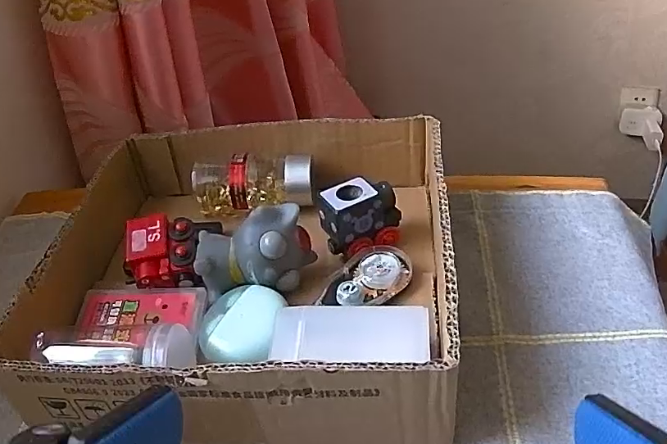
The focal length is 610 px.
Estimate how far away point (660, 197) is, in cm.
104.9
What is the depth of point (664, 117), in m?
1.160
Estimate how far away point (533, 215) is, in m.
0.475
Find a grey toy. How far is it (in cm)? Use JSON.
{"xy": [267, 251], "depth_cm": 36.4}
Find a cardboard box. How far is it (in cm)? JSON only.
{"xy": [271, 407], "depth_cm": 28.4}
